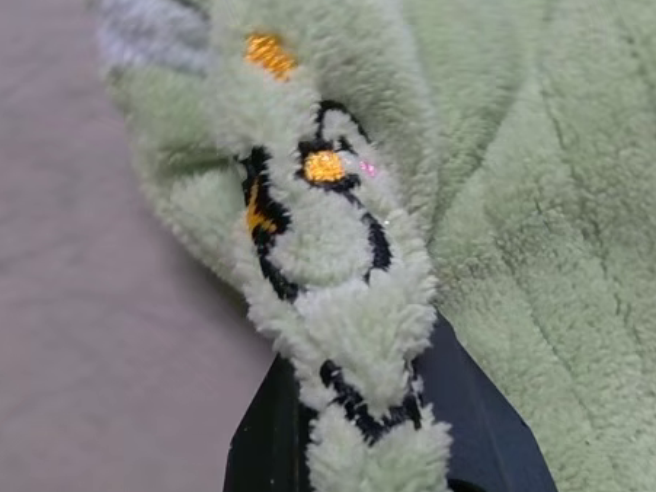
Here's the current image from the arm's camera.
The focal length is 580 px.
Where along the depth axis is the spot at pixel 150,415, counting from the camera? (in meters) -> Roughly 0.088 m.
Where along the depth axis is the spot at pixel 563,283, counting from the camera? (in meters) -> Roughly 0.092 m.
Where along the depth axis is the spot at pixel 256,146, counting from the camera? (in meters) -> Roughly 0.078 m.
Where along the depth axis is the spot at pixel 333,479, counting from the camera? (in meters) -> Roughly 0.058 m.
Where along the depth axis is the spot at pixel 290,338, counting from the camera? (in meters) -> Roughly 0.065 m.
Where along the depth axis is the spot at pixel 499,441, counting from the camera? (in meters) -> Roughly 0.060 m.
